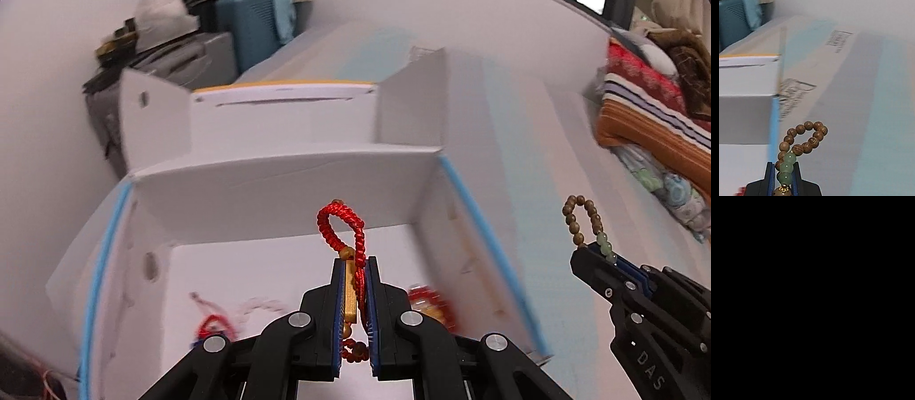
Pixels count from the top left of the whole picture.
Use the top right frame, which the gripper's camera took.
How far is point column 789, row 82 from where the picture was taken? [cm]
57.8

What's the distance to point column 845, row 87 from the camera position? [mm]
582

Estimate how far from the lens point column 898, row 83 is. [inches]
25.5

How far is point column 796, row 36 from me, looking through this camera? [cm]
92.7

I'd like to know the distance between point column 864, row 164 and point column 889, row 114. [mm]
206

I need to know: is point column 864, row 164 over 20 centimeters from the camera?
yes

